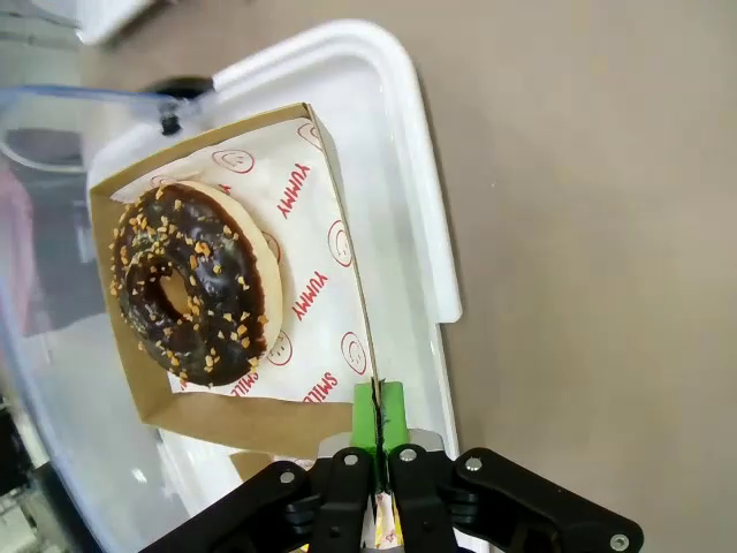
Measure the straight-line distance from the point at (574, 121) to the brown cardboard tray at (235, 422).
9.2 in
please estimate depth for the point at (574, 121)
7.8 in
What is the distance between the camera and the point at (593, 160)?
7.9 in
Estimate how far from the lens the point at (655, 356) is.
8.2 in
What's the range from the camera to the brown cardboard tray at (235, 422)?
7.0 in
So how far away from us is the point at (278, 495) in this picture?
3.6 in
